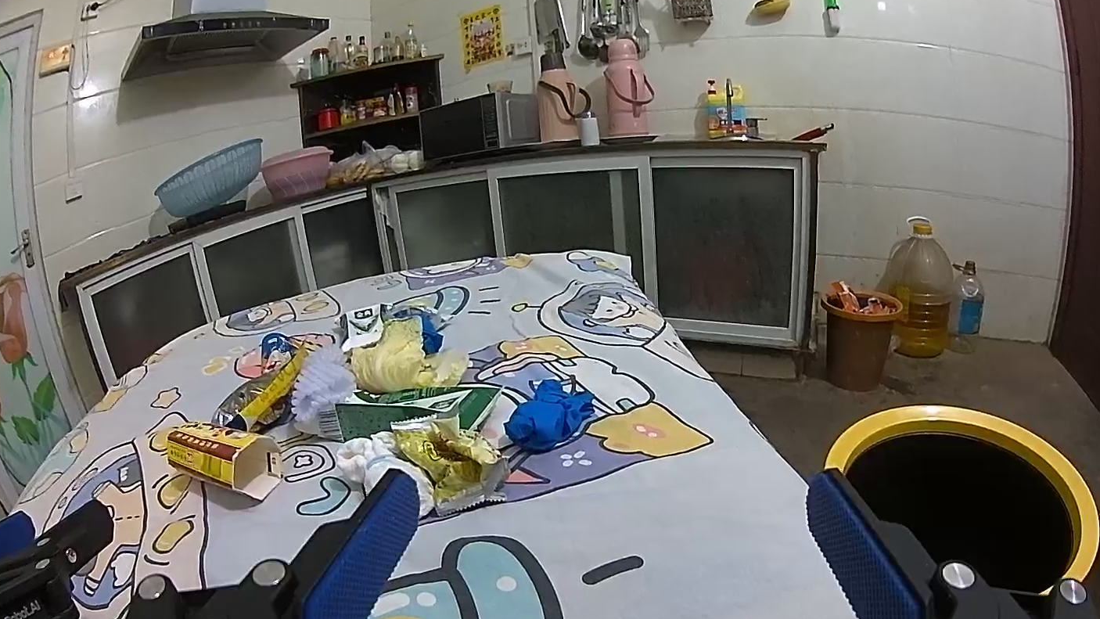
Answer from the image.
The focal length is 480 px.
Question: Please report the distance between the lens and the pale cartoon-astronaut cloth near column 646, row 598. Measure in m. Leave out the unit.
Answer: 0.206

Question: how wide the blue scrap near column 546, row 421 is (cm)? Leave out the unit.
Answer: 4.0

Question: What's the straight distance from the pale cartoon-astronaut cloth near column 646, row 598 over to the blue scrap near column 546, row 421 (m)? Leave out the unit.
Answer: 0.154

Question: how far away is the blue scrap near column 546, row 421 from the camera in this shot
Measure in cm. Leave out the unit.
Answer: 33.0

